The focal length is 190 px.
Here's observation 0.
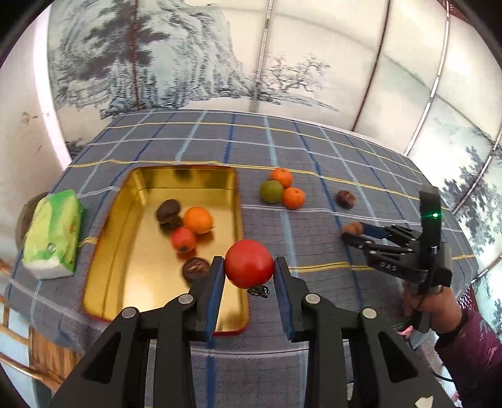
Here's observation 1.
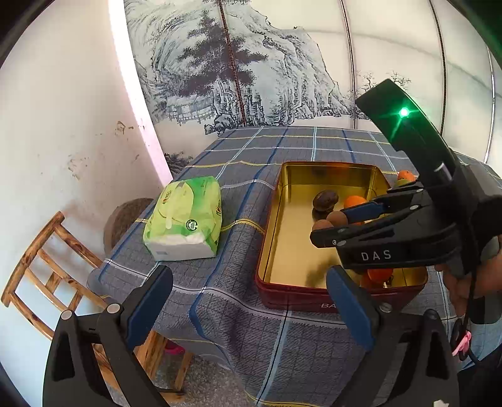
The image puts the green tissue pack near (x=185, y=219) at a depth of 243 millimetres.
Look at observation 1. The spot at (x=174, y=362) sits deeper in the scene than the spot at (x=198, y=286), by 394 millimetres.
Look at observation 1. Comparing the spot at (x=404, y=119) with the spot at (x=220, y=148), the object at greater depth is the spot at (x=220, y=148).
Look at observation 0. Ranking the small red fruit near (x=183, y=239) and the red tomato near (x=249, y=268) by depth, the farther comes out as the small red fruit.
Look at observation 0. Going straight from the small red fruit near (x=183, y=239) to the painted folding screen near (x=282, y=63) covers 753 millimetres.
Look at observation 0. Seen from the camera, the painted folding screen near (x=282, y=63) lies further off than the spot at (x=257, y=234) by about 307 millimetres.
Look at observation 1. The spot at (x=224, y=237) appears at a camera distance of 272 millimetres.
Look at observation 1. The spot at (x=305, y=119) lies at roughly 748 millimetres from the camera.
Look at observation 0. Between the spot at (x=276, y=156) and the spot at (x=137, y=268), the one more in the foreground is the spot at (x=137, y=268).
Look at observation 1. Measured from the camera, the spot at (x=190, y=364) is 620 millimetres away.
